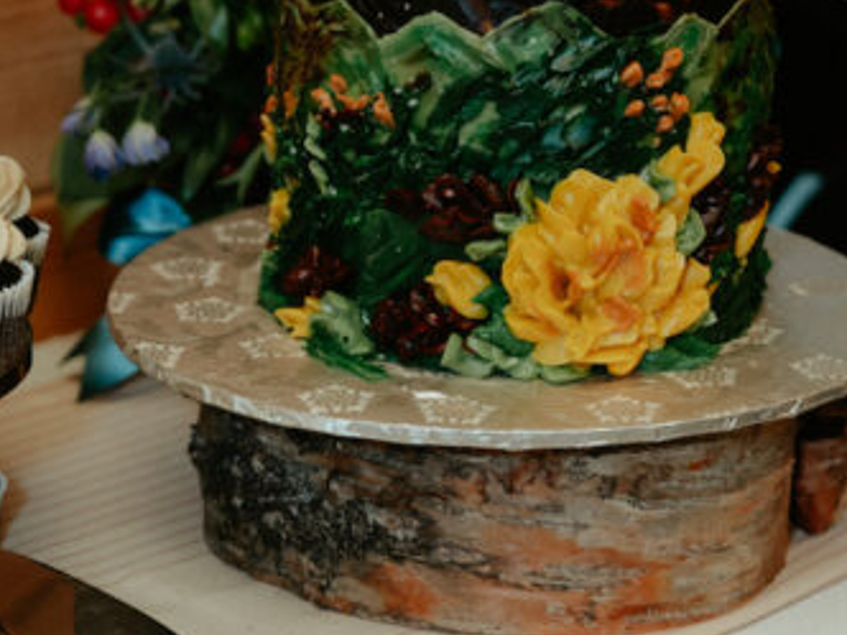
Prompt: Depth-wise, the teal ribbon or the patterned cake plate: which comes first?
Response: patterned cake plate

